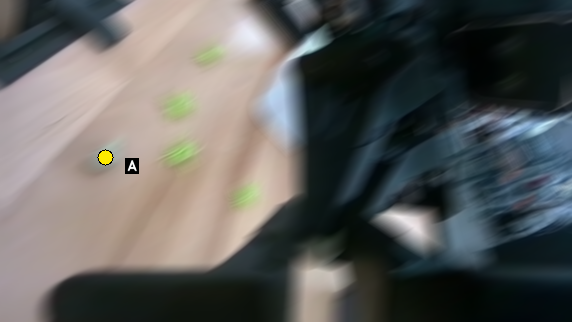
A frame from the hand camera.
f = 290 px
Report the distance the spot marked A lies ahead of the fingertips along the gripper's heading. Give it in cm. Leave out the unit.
9.1
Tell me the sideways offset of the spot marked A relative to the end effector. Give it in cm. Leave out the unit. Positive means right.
-13.7
